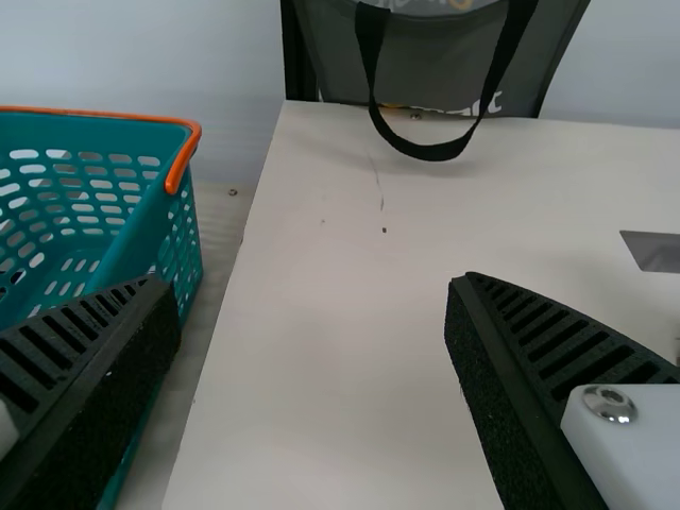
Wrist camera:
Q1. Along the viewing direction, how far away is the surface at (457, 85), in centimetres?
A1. Depth: 43.7cm.

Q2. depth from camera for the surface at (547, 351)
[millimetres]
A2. Maybe 86mm.

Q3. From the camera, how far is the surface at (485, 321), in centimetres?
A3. I'd estimate 9.7cm.

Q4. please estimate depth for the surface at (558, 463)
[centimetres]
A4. The depth is 6.3cm.

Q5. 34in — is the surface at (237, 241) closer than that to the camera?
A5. yes

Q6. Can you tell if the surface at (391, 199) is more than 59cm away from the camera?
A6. no

